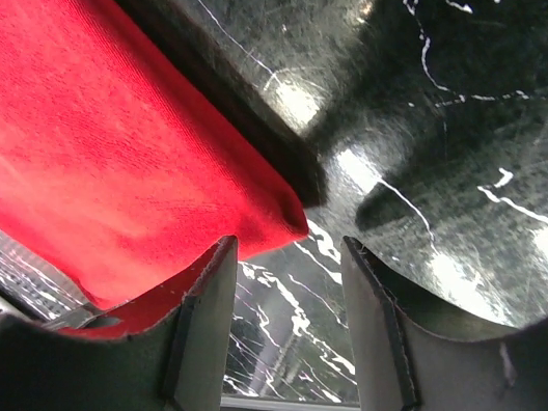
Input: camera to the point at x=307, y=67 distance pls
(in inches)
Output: 4.6
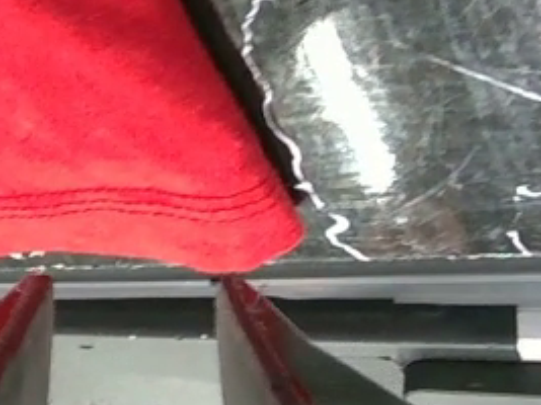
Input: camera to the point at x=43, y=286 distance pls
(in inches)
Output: 5.3
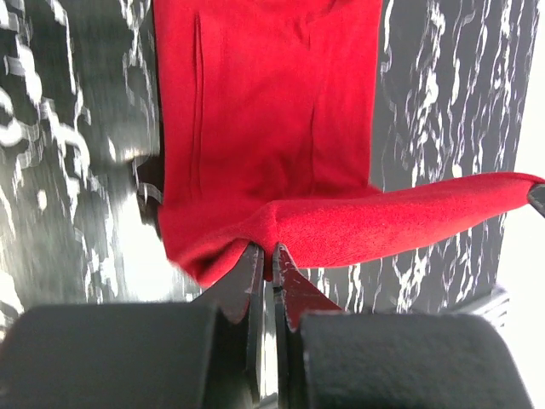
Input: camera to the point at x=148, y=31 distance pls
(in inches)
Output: 9.7
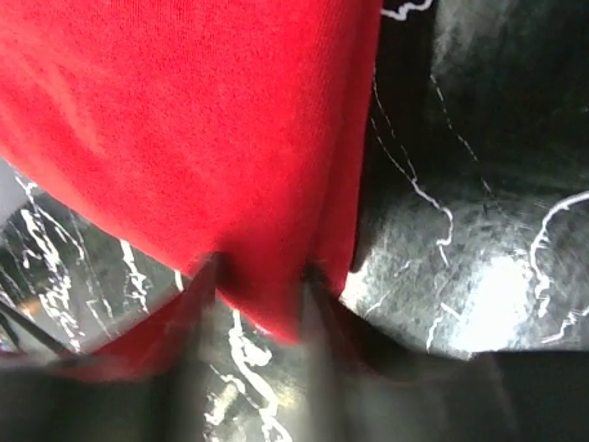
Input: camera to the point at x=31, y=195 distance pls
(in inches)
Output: 11.1
